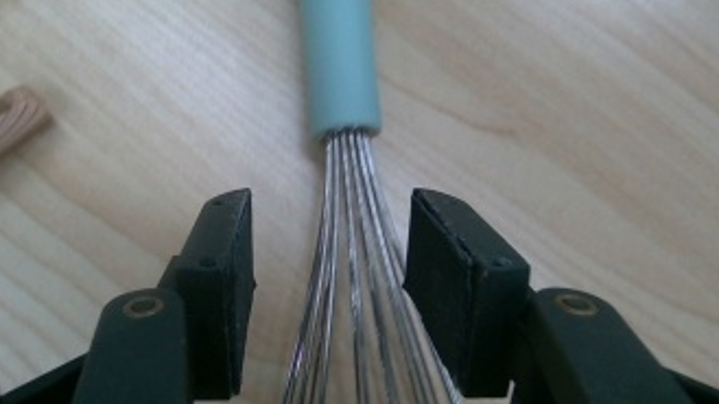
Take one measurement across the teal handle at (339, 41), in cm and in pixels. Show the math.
True size ≈ 2.1 cm
Endpoints: (302, 45), (371, 39)
Size in the image = √((371 - 302)² + (45 - 39)²) = 69 px
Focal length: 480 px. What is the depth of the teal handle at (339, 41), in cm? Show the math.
Distance from the camera = focal length × true size / size in the image = 480 × 2.1 / 69 = 14.6 cm
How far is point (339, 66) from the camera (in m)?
0.139
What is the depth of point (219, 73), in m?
0.161
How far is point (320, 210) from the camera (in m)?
0.159
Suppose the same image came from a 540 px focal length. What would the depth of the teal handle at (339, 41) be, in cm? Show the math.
Distance from the camera = focal length × true size / size in the image = 540 × 2.1 / 69 = 16.4 cm
